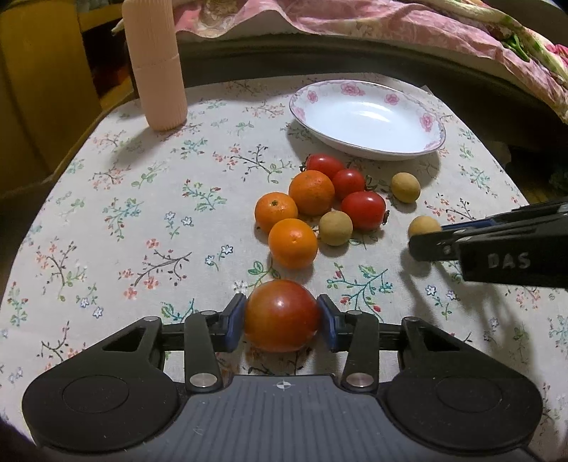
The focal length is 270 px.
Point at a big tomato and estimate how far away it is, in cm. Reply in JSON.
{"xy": [281, 315], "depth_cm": 12.1}
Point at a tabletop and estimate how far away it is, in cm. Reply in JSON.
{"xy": [142, 212], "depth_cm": 21.8}
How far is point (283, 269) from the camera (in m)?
0.188
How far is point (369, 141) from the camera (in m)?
0.273
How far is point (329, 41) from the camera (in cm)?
34.5
